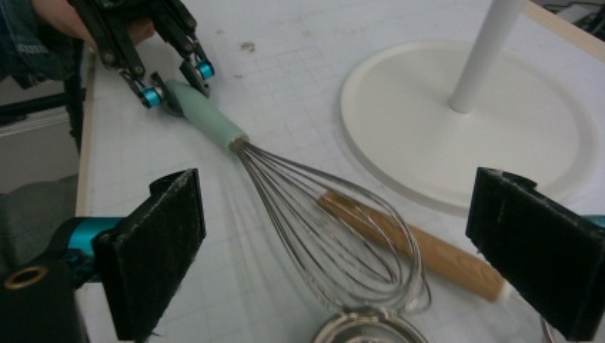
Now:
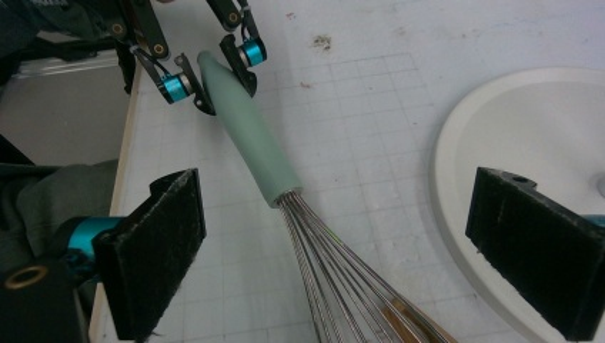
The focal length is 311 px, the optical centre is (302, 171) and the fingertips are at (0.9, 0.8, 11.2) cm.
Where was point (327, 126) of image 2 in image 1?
[259, 100]
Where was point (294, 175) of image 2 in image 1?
[239, 128]
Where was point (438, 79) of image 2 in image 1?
[339, 59]
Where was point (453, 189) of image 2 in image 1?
[356, 124]
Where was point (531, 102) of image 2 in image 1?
[402, 63]
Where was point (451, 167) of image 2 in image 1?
[353, 111]
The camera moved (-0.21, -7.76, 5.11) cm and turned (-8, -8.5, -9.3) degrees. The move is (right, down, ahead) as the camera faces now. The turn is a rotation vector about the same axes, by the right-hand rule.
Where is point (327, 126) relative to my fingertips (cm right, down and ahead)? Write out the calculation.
In image 1: (259, 100)
Lens distortion: small
Without the rotation = (259, 100) rotated by (8, 8.5, 9.3) degrees = (320, 51)
Disparity in y = 51 - 126 = -75 px
Pixels from centre = 51 - 171 = -120 px
Depth = (focal length × move down - pixels from centre × move ahead) / disparity = (311 × (-7.76) - (-120) × 5.11) / (-75) = (-2413.36 - (-613.2)) / (-75) = -1800.16 / (-75) = 24.0 cm
Right of the camera = (x - centre x) × depth / focal length = (327 - 302) × 24.0 / 311 = 1.9 cm
Down from the camera = (y - centre y) × depth / focal length = (126 - 171) × 24.0 / 311 = -3.5 cm
From the fingertips = (right, down, depth) - fingertips = (1.9, -3.5, 24.0) - (0.9, 0.8, 11.2) = (1.0, -4.3, 12.8) cm
Between the fingers? no
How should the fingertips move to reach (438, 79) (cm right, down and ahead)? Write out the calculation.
In image 1: (339, 59)
Lens distortion: small
Without the rotation = (339, 59) rotated by (8, 8.5, 9.3) degrees = (414, 14)
Disparity in y = 14 - 79 = -65 px
Pixels from centre = 14 - 171 = -157 px
Depth = (focal length × move down - pixels from centre × move ahead) / disparity = (311 × (-7.76) - (-157) × 5.11) / (-65) = (-2413.36 - (-802.27)) / (-65) = -1611.09 / (-65) = 24.8 cm
Right of the camera ≈ 11.0 cm
Down from the camera ≈ -7.4 cm
From the fingertips = (right, down, depth) - fingertips = (11.0, -7.4, 24.8) - (0.9, 0.8, 11.2) = (10.1, -8.2, 13.6) cm
Between the fingers? no
